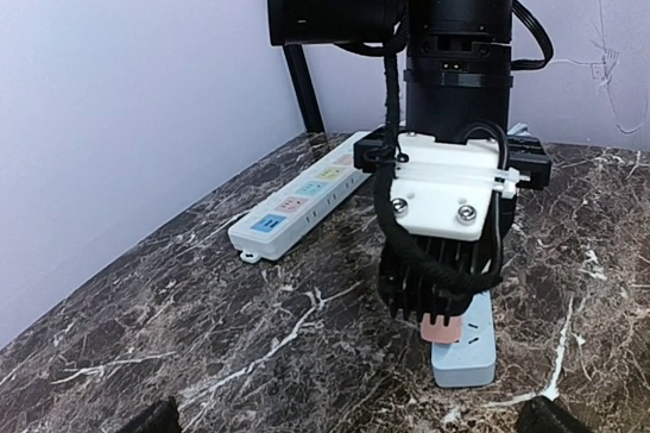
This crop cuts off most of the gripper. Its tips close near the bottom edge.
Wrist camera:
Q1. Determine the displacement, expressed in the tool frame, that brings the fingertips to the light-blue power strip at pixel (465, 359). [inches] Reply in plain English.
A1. Using the gripper's own axes, the move from the fingertips to the light-blue power strip at pixel (465, 359) is 3.0 inches to the right, 4.1 inches down and 5.0 inches forward.

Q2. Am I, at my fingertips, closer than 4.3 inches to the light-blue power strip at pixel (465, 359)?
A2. no

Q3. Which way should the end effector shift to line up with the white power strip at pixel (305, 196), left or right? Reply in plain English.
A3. Going by the photo, left.

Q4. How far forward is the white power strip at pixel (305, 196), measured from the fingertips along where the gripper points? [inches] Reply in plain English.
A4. The white power strip at pixel (305, 196) is 16.1 inches ahead.

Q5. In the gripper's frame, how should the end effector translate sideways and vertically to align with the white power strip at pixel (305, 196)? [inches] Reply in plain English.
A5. To line the gripper up with the white power strip at pixel (305, 196) in its own frame, it should move 2.1 inches to the left and 4.0 inches down.

